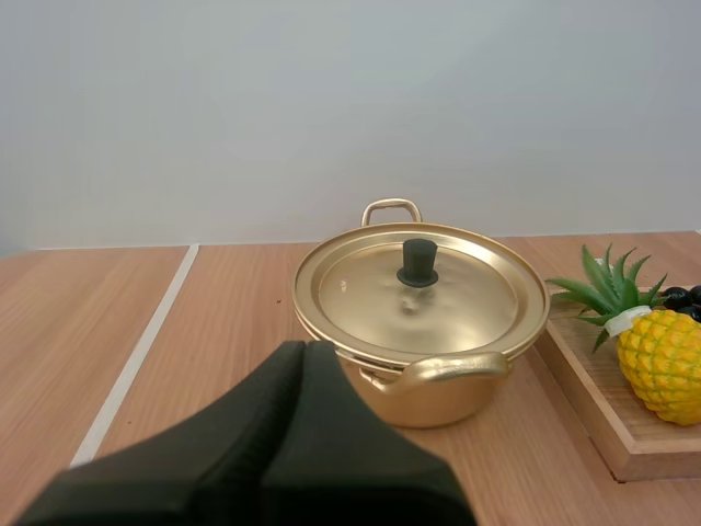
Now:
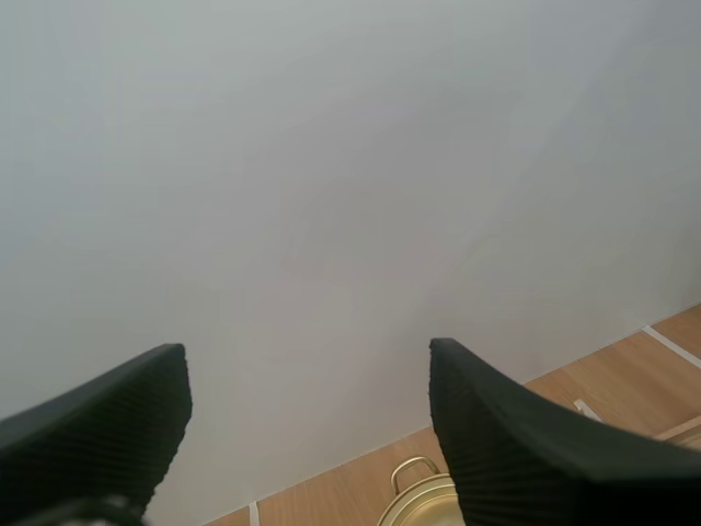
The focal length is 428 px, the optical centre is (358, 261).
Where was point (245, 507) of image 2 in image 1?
[188, 246]
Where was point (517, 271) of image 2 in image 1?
[592, 65]
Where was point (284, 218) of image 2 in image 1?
out of view
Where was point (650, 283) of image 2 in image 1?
out of view
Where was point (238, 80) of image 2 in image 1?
out of view
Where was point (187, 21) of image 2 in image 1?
out of view
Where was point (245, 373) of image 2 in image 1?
[246, 46]
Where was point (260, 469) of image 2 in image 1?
[220, 200]
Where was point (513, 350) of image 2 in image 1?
[547, 181]
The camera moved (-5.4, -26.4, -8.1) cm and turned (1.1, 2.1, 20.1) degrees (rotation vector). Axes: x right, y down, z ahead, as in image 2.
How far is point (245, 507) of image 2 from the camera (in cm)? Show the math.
Match in image 1: (188, 246)
Lens distortion: small
Without the rotation = (188, 246) rotated by (-1.1, -2.1, -20.1) degrees = (176, 317)
Parallax in y = 317 − 507 = -190 px
Pixels from centre = 317 − 261 = 56 px
Depth = (focal length × move down − pixels from centre × move ahead) / parallax = (428 × (-26.4) − 56 × (-8.1)) / (-190) = (-11299.2 − (-453.6)) / (-190) = -10845.6 / (-190) = 57.1 cm
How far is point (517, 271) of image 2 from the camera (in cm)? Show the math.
Match in image 1: (592, 65)
Lens distortion: small
Without the rotation = (592, 65) rotated by (-1.1, -2.1, -20.1) degrees = (493, 14)
Parallax in y = 14 − 271 = -257 px
Pixels from centre = 14 − 261 = -247 px
Depth = (focal length × move down − pixels from centre × move ahead) / parallax = (428 × (-26.4) − (-247) × (-8.1)) / (-257) = (-11299.2 − 2000.7) / (-257) = -13299.9 / (-257) = 51.8 cm
